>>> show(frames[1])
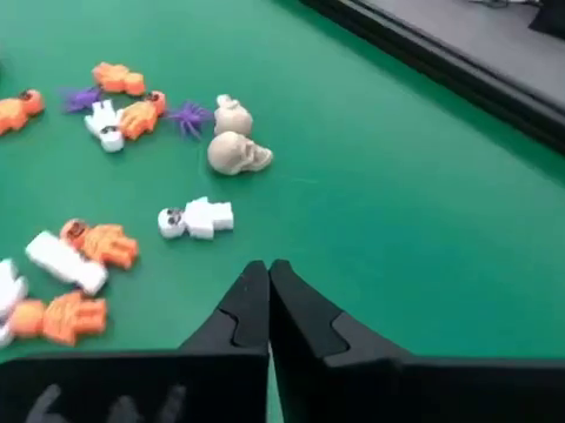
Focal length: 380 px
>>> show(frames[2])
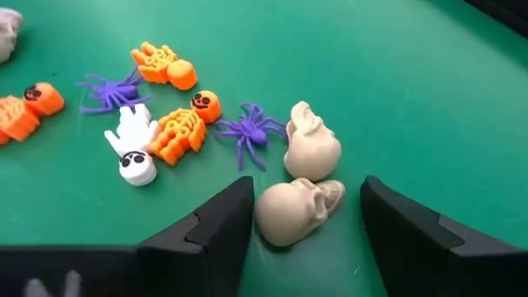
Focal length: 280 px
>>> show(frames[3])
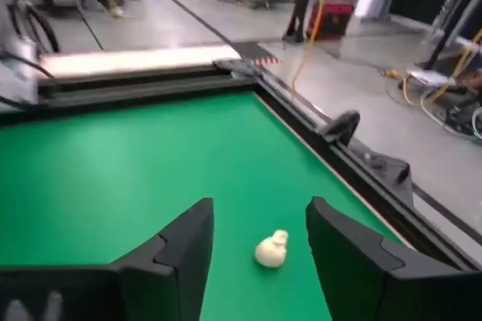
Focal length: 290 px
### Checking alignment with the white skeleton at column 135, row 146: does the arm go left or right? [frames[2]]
left

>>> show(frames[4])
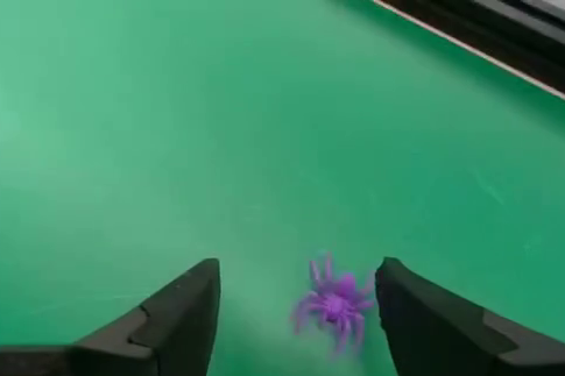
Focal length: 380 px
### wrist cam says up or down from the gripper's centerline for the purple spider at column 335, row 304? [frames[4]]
down

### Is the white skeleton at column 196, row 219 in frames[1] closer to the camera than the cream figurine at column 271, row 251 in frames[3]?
Yep

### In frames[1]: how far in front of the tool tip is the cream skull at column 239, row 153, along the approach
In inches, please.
3.6

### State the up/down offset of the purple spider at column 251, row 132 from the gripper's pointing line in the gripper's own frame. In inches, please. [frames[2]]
up: 0.7

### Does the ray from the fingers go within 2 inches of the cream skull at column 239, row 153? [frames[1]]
Yep

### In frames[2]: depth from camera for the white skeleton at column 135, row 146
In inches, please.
4.3

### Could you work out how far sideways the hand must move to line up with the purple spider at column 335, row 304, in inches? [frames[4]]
right: 0.5

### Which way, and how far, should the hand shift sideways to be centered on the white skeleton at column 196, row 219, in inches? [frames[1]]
left: 1.1

